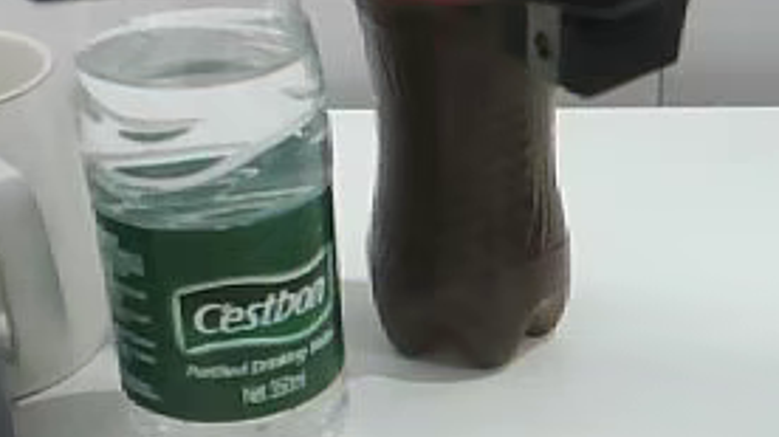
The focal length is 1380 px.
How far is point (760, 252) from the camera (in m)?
0.476
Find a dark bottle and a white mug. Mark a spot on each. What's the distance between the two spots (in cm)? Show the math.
Dark bottle: pixel (469, 221), depth: about 38.7 cm
White mug: pixel (29, 235), depth: about 36.2 cm
Difference in the image plane: about 11.5 cm
Depth difference = 38.7 - 36.2 = 2.5 cm
Straight-line distance = sqrt(difference in the image plane^2 + depth difference^2) = sqrt(11.5^2 + 2.5^2) = 11.8 cm
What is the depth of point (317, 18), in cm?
61.5
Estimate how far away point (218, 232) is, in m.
0.318
